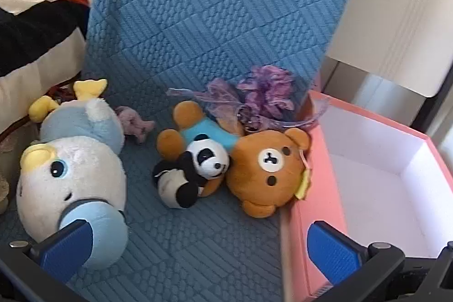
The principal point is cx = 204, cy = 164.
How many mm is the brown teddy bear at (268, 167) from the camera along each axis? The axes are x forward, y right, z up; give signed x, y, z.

(474, 98, -23)

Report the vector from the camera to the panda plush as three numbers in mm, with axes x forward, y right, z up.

(460, -20, -38)

